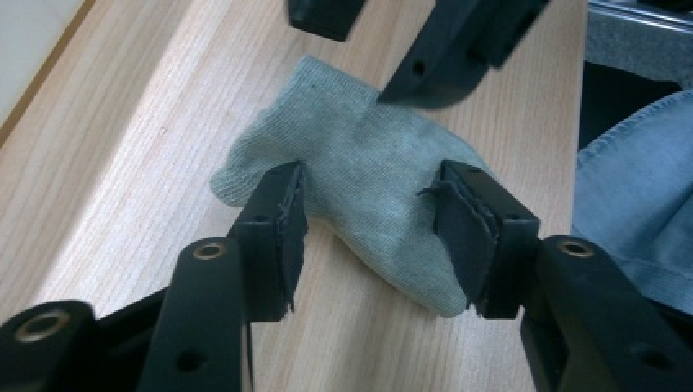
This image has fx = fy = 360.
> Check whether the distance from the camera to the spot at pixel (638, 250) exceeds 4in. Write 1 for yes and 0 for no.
1
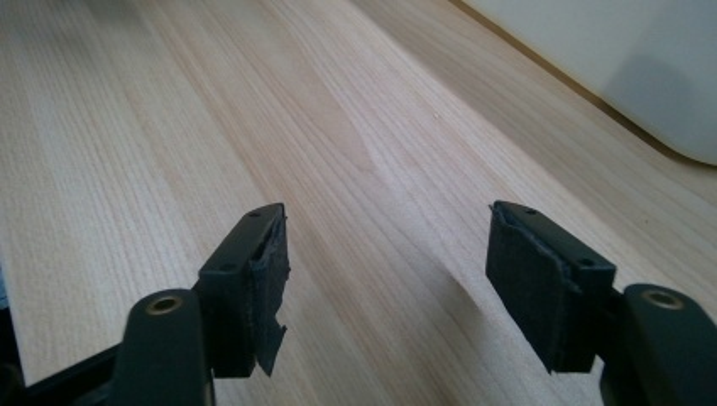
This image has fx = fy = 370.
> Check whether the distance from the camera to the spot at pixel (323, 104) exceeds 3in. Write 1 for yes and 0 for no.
1
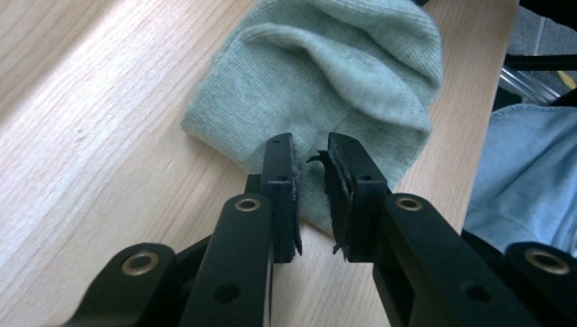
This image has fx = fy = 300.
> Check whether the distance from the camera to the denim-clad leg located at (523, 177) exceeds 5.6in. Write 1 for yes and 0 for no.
1
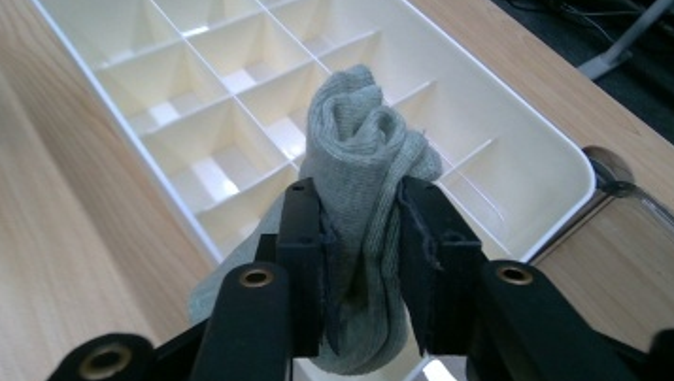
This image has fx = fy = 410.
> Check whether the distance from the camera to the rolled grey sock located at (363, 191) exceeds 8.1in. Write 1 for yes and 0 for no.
0
